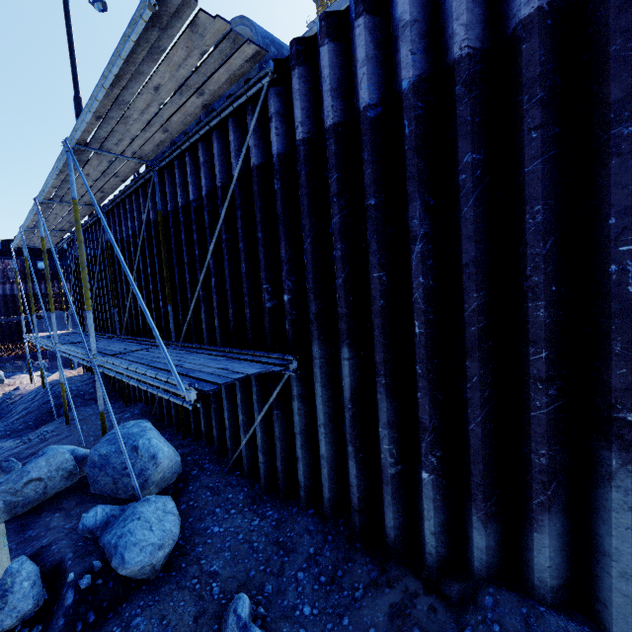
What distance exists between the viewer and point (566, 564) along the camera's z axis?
2.70 meters

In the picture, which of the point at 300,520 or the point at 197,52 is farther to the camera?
the point at 300,520

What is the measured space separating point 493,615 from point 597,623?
0.78 meters

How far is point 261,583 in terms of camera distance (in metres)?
3.88

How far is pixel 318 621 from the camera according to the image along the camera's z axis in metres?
3.36

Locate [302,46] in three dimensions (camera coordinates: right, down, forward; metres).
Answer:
(-0.17, -3.39, 3.98)

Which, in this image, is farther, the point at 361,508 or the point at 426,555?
the point at 361,508

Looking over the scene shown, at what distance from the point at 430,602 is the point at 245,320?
4396 mm

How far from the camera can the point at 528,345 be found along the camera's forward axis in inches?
104

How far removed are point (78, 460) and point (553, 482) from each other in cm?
732

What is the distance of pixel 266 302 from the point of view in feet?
16.1

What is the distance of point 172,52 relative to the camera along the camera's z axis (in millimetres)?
3875

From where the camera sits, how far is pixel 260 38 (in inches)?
204

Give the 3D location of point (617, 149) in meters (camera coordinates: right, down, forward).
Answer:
(2.06, -1.14, 2.16)

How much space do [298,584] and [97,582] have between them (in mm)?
2477

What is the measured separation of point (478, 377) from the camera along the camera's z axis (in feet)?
9.59

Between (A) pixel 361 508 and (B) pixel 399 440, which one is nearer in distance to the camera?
(B) pixel 399 440

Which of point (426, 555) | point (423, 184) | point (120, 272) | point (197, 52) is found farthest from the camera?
point (120, 272)

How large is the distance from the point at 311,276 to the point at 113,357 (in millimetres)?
4293

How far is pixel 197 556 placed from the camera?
171 inches

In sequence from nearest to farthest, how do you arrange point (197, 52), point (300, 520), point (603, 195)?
point (603, 195) < point (197, 52) < point (300, 520)

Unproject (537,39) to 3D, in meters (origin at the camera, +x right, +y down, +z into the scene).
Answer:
(1.67, -2.09, 2.39)

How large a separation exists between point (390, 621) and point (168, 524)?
10.0 feet
